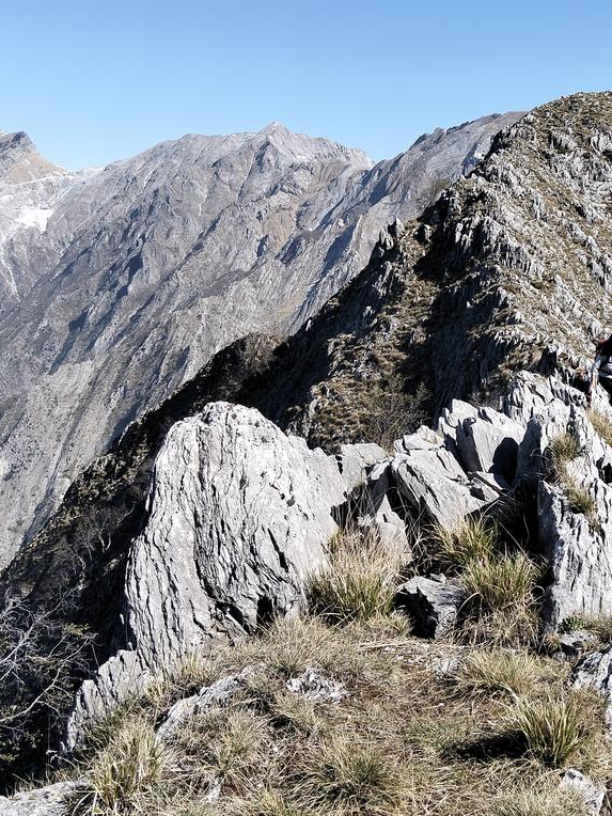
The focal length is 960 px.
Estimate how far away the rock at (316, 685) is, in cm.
420.0
